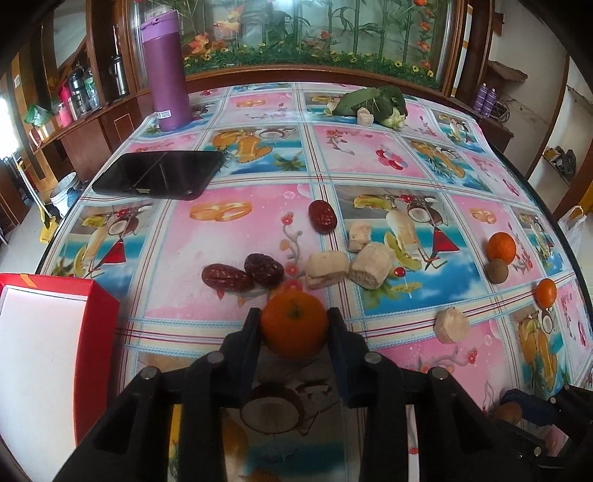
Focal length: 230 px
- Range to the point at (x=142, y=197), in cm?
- Roughly 19.7 centimetres.
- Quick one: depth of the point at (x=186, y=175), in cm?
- Depth: 20.0 centimetres.
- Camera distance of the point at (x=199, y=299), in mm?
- Its depth is about 137 millimetres.
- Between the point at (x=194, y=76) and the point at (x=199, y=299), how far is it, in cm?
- Just about 121.2 centimetres.
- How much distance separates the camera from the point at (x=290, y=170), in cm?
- I'd say 21.8 centimetres.
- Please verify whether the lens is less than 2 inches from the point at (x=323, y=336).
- Nope.
